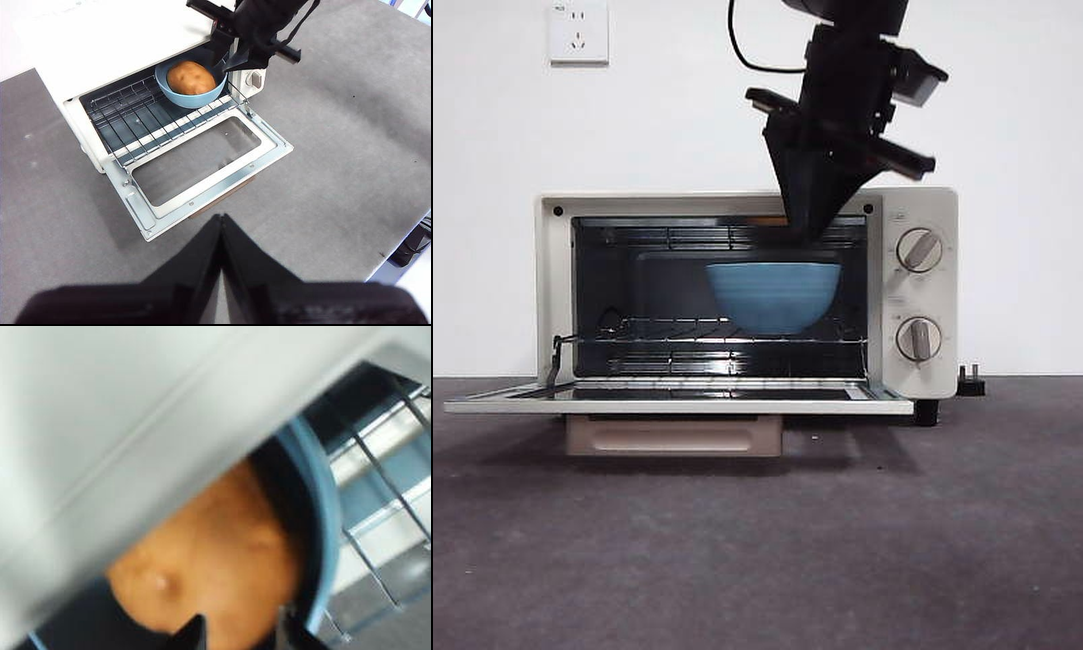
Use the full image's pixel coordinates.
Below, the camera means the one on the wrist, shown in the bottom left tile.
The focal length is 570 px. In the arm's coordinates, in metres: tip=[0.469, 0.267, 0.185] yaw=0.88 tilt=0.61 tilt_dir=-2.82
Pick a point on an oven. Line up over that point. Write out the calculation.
Oven: at (21, 377)
Spot straight below the gripper: (306, 603)
Offset right in the image ≈ -0.014 m
Offset up in the image ≈ 0.050 m
Image right, in the arm's axes = (cos(yaw), sin(yaw)) = (cos(0.88), sin(0.88)) = (0.637, 0.771)
Image up, in the arm's axes = (-sin(yaw), cos(yaw)) = (-0.771, 0.637)
Move = offset right × image right + offset up × image up = -0.014 × (0.637, 0.771) + 0.050 × (-0.771, 0.637) = (-0.047, 0.021) m
New position = tip + move = (0.469, 0.267) + (-0.047, 0.021) = (0.422, 0.288) m
Length of the move = √((-0.047)² + 0.021²) = 0.051 m
Lined up already (within 0.02 m)? 0.051 ≥ 0.02, so no
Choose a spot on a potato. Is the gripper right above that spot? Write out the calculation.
Potato: at (212, 562)
Spot straight below the gripper: (306, 603)
Offset right in the image ≈ -0.027 m
Offset up in the image ≈ 0.010 m
Image right, in the arm's axes = (cos(yaw), sin(yaw)) = (cos(0.88), sin(0.88)) = (0.637, 0.771)
Image up, in the arm's axes = (-sin(yaw), cos(yaw)) = (-0.771, 0.637)
Move = offset right × image right + offset up × image up = -0.027 × (0.637, 0.771) + 0.010 × (-0.771, 0.637) = (-0.025, -0.014) m
New position = tip + move = (0.469, 0.267) + (-0.025, -0.014) = (0.444, 0.253) m
Length of the move = √((-0.025)² + (-0.014)²) = 0.029 m
Lined up (within 0.02 m)? 0.029 ≥ 0.02, so no
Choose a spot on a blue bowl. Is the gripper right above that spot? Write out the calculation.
Blue bowl: at (325, 518)
Spot straight below the gripper: (306, 603)
Offset right in the image ≈ 0.004 m
Offset up in the image ≈ 0.024 m
Image right, in the arm's axes = (cos(yaw), sin(yaw)) = (cos(0.88), sin(0.88)) = (0.637, 0.771)
Image up, in the arm's axes = (-sin(yaw), cos(yaw)) = (-0.771, 0.637)
Move = offset right × image right + offset up × image up = 0.004 × (0.637, 0.771) + 0.024 × (-0.771, 0.637) = (-0.016, 0.018) m
New position = tip + move = (0.469, 0.267) + (-0.016, 0.018) = (0.453, 0.285) m
Length of the move = √((-0.016)² + 0.018²) = 0.024 m
Lined up (within 0.02 m)? 0.024 ≥ 0.02, so no
